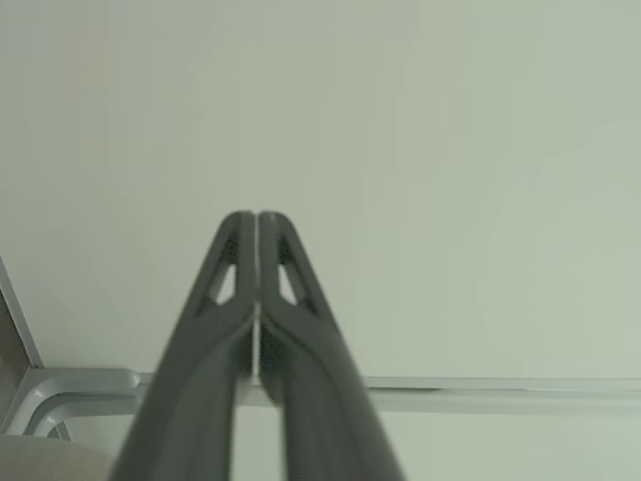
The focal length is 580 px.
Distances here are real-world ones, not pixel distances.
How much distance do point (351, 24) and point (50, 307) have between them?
1.923 feet

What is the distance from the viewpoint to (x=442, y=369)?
0.895 metres

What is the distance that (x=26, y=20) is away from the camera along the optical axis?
0.567 m

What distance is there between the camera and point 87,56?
0.595 metres

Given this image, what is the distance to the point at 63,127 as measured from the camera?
64.6cm

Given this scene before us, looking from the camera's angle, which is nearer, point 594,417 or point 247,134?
point 247,134

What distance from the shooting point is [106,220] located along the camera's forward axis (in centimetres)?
72.9

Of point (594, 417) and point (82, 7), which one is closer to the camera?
point (82, 7)

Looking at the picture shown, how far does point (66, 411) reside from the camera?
3.048 feet

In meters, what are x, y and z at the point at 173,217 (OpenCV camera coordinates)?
(-0.187, -0.030, 0.728)

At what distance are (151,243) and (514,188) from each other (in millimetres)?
454

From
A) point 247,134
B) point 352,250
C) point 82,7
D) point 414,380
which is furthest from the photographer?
point 414,380

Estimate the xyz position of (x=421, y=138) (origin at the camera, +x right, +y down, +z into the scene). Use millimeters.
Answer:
(112, -116, 660)

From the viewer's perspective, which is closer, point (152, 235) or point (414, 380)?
point (152, 235)

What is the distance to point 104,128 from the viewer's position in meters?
0.648

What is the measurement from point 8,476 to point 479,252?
0.623 m

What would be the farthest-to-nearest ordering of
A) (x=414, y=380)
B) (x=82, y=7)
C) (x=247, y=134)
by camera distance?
(x=414, y=380) → (x=247, y=134) → (x=82, y=7)

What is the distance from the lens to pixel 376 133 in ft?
2.158

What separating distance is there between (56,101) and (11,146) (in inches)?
3.67

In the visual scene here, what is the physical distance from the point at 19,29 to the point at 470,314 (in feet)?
2.189

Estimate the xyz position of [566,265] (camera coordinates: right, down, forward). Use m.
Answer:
(0.302, 0.029, 0.762)

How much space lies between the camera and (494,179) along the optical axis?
2.261ft

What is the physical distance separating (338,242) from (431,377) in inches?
11.33
